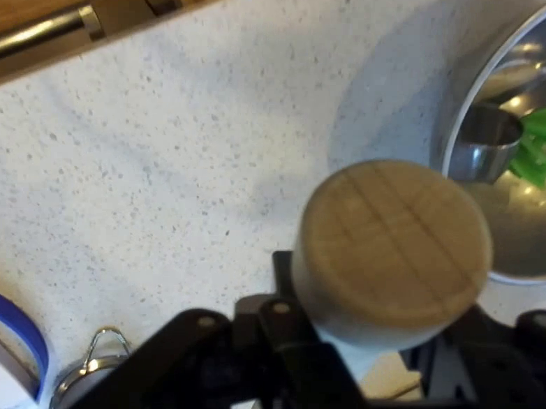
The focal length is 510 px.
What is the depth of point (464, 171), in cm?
37.6
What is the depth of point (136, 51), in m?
0.305
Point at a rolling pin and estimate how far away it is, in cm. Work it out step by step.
Pixel: (394, 248)
Edge pixels: (302, 305), (474, 199)
Apparent size = √((474 − 302)² + (305 − 199)²) = 202 px
Actual size ≈ 4.6 cm
Depth = focal length × actual size / apparent size = 510 × 4.6 / 202 = 11.6 cm
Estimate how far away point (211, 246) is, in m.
0.377
